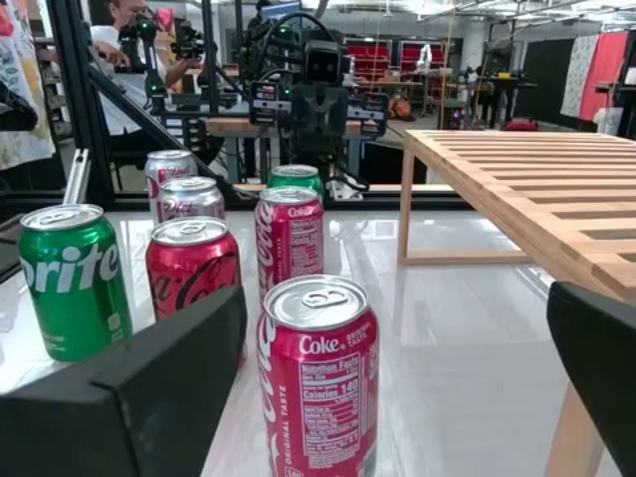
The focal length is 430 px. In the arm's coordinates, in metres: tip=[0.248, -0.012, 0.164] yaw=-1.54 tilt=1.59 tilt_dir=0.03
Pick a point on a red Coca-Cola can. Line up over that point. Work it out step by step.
Red Coca-Cola can: pixel (288, 211)
Going straight down, the gripper lands: below the image
Offset right in the image ≈ -0.069 m
Offset up in the image ≈ 0.273 m
Image right, in the arm's axes = (cos(yaw), sin(yaw)) = (cos(-1.54), sin(-1.54)) = (0.031, -1.000)
Image up, in the arm's axes = (-sin(yaw), cos(yaw)) = (1.000, 0.031)
Move = offset right × image right + offset up × image up = -0.069 × (0.031, -1.000) + 0.273 × (1.000, 0.031) = (0.271, 0.077) m
Goal = tip + move = (0.248, -0.012) + (0.271, 0.077) = (0.519, 0.065) m
Length of the move = √(0.271² + 0.077²) = 0.282 m
Lined up before the move (within 0.02 m)? 0.282 ≥ 0.02, so no
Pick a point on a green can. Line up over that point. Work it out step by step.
Green can: pixel (70, 260)
Going straight down, the gripper lands: below the image
Offset right in the image ≈ -0.222 m
Offset up in the image ≈ 0.197 m
Image right, in the arm's axes = (cos(yaw), sin(yaw)) = (cos(-1.54), sin(-1.54)) = (0.031, -1.000)
Image up, in the arm's axes = (-sin(yaw), cos(yaw)) = (1.000, 0.031)
Move = offset right × image right + offset up × image up = -0.222 × (0.031, -1.000) + 0.197 × (1.000, 0.031) = (0.190, 0.228) m
Goal = tip + move = (0.248, -0.012) + (0.190, 0.228) = (0.438, 0.216) m
Length of the move = √(0.190² + 0.228²) = 0.297 m
Lined up before the move (within 0.02 m)? 0.297 ≥ 0.02, so no
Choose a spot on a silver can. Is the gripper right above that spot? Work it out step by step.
Silver can: pixel (188, 198)
Going straight down, the gripper lands: below the image
Offset right in the image ≈ -0.171 m
Offset up in the image ≈ 0.305 m
Image right, in the arm's axes = (cos(yaw), sin(yaw)) = (cos(-1.54), sin(-1.54)) = (0.031, -1.000)
Image up, in the arm's axes = (-sin(yaw), cos(yaw)) = (1.000, 0.031)
Move = offset right × image right + offset up × image up = -0.171 × (0.031, -1.000) + 0.305 × (1.000, 0.031) = (0.300, 0.180) m
Goal = tip + move = (0.248, -0.012) + (0.300, 0.180) = (0.548, 0.168) m
Length of the move = √(0.300² + 0.180²) = 0.350 m
Lined up (within 0.02 m)? 0.350 ≥ 0.02, so no
